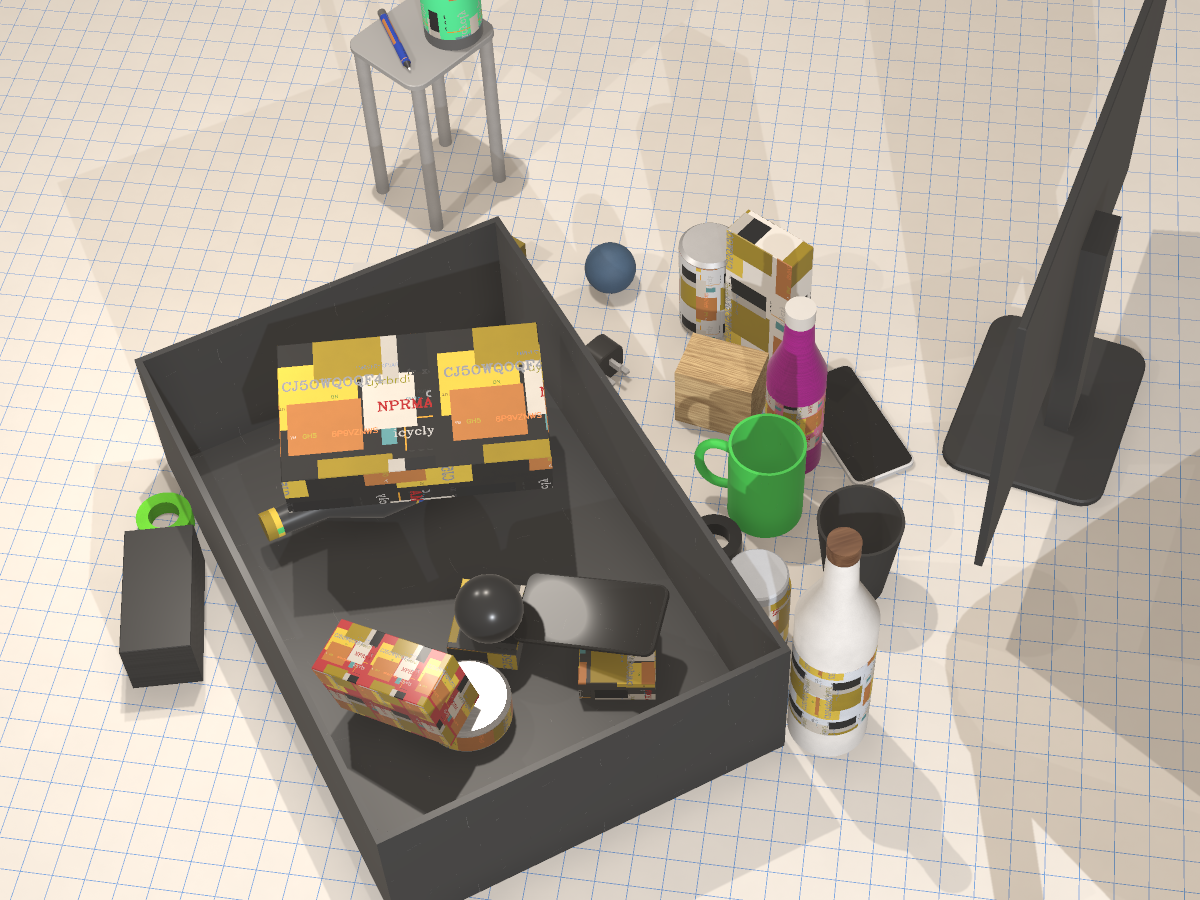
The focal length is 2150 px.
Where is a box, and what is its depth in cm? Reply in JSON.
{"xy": [162, 606], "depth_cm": 207.7}
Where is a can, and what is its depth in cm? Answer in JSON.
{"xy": [703, 279], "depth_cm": 226.1}
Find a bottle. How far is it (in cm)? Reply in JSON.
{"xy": [799, 377], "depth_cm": 210.8}
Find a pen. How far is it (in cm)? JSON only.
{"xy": [394, 38], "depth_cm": 230.4}
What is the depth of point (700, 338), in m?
2.240
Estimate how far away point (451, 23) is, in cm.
227.2
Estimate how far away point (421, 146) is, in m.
2.347
